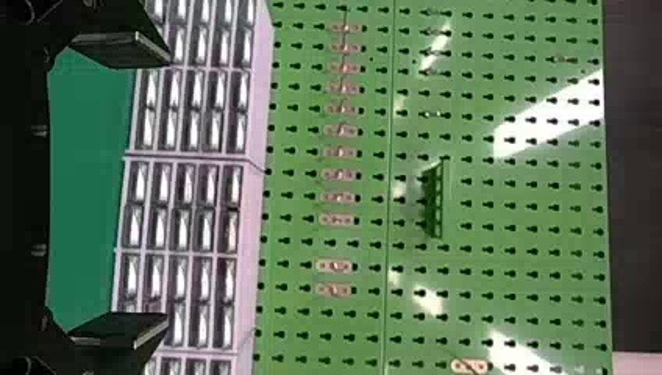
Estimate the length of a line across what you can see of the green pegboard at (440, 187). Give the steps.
Actual span ≈ 76.5 cm
Opposite edges: (267, 187), (605, 187)
Span in the image = 605 - 267 = 338 px
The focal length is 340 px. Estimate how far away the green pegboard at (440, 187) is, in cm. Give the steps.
Distance from the camera = focal length × actual span / span in the image = 340 × 76.5 / 338 = 77.0 cm
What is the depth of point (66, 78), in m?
0.463
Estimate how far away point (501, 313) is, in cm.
72.8
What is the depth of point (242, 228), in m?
0.596
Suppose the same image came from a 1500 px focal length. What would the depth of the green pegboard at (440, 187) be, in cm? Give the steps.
Distance from the camera = focal length × actual span / span in the image = 1500 × 76.5 / 338 = 339.5 cm
